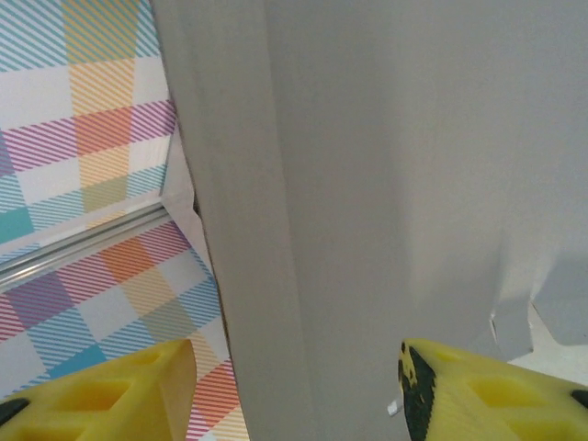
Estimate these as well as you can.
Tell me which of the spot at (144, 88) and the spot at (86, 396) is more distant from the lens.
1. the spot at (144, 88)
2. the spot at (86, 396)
1
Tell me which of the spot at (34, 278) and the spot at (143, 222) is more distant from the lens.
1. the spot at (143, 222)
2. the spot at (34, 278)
1
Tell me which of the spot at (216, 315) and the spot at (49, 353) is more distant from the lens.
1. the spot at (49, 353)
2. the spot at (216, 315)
2
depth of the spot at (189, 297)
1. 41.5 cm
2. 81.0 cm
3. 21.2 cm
2
